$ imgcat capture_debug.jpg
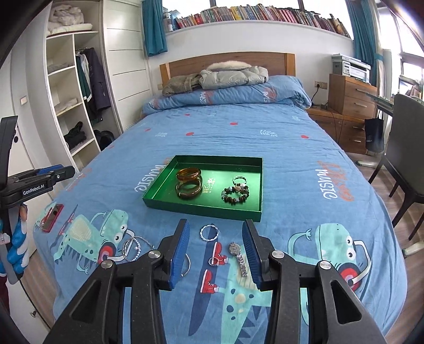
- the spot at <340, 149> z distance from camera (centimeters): 59.3
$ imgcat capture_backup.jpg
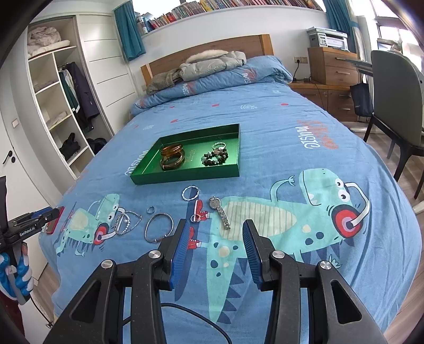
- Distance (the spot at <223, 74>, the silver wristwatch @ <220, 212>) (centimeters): 133.4
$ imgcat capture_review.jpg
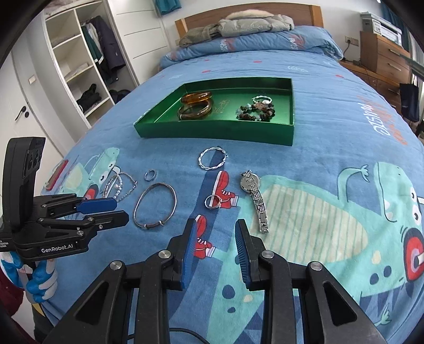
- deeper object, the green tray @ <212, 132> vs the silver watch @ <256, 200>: green tray
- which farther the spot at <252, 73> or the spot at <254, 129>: spot at <252, 73>
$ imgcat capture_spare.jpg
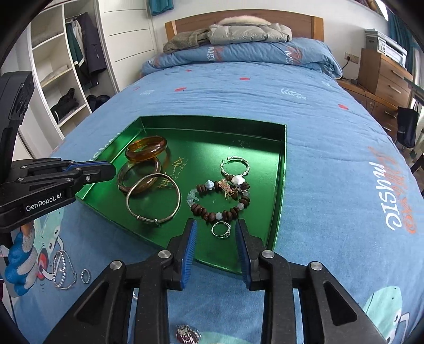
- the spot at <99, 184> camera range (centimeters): 23.6
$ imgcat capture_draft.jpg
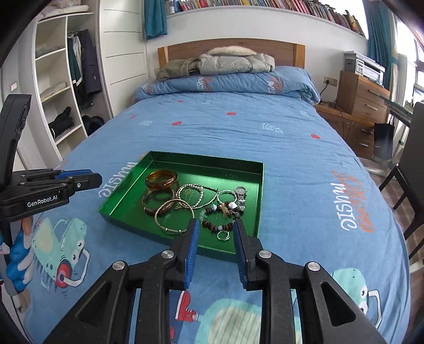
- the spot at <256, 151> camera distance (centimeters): 45.8
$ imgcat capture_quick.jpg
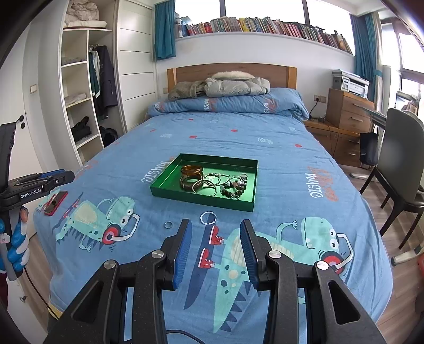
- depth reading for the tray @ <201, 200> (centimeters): 42.7
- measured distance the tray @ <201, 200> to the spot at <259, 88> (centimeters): 132.9
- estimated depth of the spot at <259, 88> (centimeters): 129.5
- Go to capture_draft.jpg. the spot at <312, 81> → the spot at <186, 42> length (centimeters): 141.0
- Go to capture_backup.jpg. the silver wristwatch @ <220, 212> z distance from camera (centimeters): 30.2
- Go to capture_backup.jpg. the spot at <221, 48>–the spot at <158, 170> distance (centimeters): 170.1
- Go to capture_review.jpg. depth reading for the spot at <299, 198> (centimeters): 16.0
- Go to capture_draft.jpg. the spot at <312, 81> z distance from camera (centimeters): 127.2
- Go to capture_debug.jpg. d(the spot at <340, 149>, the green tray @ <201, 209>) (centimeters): 69.4
